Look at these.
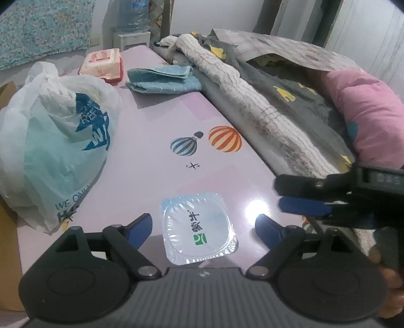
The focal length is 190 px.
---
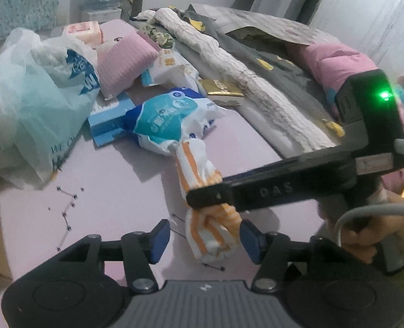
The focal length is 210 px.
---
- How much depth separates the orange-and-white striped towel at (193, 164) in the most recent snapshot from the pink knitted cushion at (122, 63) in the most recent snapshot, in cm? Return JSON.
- {"answer_cm": 6.0}
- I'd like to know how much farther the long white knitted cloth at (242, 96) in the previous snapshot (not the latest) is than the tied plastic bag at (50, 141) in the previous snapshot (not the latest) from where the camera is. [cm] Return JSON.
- {"answer_cm": 19.6}
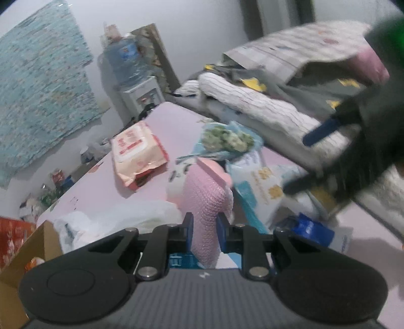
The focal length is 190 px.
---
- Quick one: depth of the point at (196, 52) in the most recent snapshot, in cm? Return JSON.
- {"answer_cm": 170.4}
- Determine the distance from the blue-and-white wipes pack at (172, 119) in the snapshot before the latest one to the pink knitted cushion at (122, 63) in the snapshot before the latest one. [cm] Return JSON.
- {"answer_cm": 13.7}
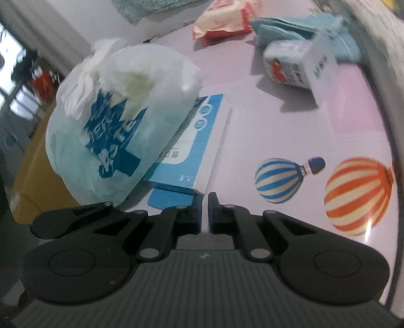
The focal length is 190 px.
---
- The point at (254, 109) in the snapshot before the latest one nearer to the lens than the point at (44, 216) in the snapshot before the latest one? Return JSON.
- {"answer": true}
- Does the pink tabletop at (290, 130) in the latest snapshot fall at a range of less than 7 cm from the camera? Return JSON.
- {"answer": false}
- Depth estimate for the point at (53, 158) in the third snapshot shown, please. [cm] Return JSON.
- {"answer_cm": 130.6}
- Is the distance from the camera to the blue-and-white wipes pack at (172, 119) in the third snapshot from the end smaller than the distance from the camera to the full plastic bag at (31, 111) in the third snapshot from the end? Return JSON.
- {"answer": false}
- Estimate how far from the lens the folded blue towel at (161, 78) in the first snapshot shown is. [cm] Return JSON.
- {"answer_cm": 37.8}
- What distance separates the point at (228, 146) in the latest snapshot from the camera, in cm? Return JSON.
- {"answer_cm": 19.5}
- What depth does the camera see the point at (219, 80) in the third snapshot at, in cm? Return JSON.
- {"answer_cm": 42.7}
